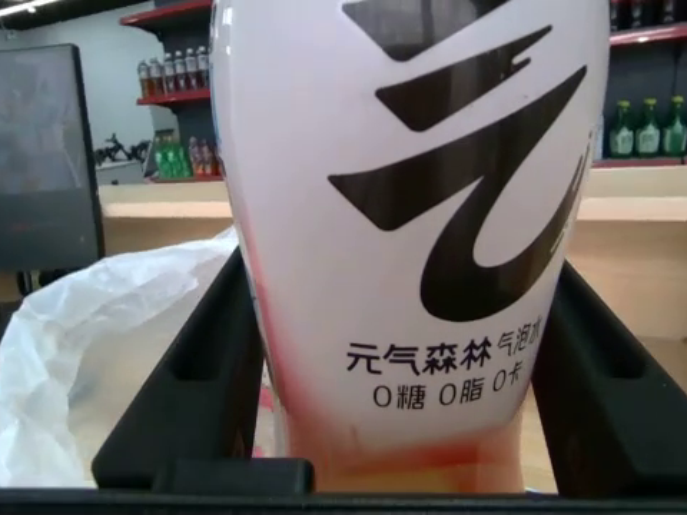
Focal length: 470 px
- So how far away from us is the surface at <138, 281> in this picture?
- Maybe 462 mm.
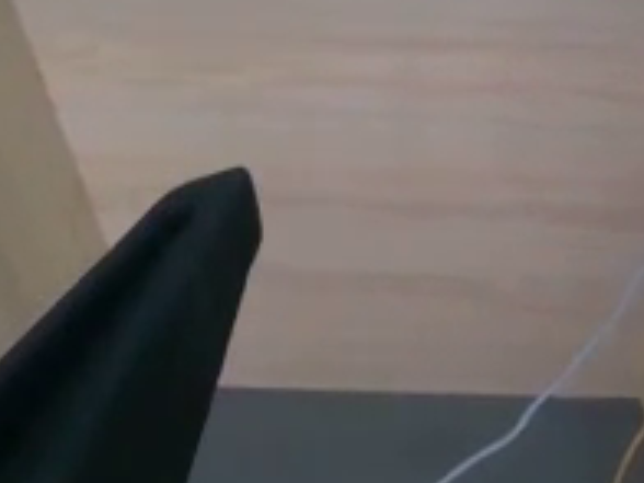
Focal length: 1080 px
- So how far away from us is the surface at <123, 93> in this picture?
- Maybe 1131 mm.
